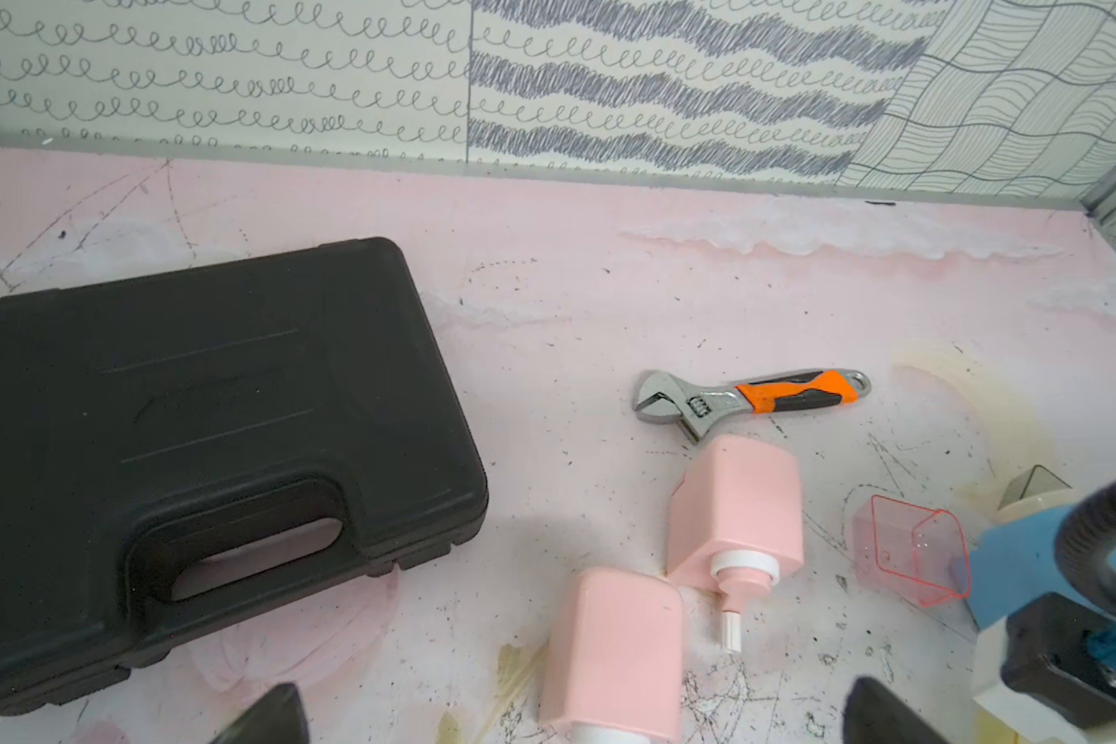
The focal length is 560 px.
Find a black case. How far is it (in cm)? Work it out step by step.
Location: (179, 467)
Endpoints: (134, 278), (206, 634)
Apparent size = √((206 - 134)² + (634 - 278)²) = 363 px
Actual size ≈ 18.5 cm
Distance from the camera = focal length × actual size / apparent size = 560 × 18.5 / 363 = 28.5 cm
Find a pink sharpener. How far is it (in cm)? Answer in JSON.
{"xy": [614, 663], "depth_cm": 24.2}
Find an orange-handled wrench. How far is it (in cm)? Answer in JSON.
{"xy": [754, 396], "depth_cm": 41.7}
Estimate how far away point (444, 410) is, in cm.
30.3
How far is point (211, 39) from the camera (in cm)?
41.8
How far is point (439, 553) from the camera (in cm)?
31.3
